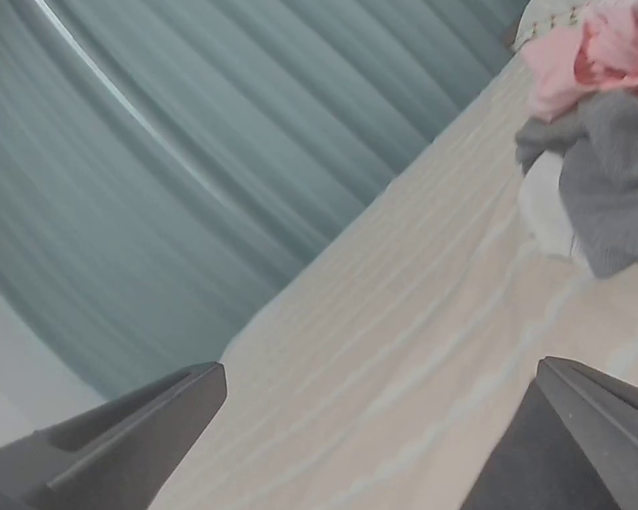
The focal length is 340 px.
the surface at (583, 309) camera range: 8 in
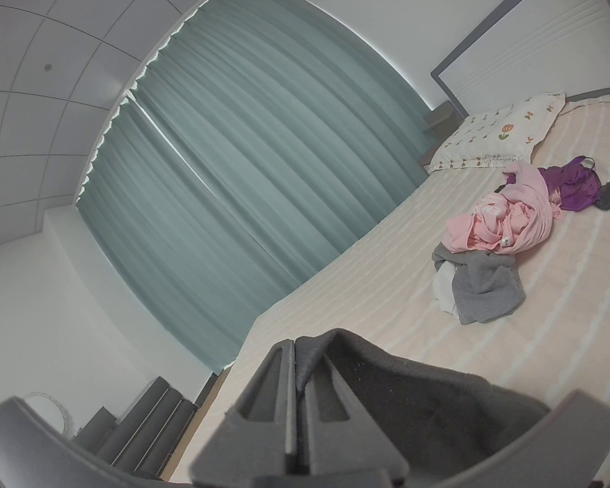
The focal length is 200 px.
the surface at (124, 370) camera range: 57 in
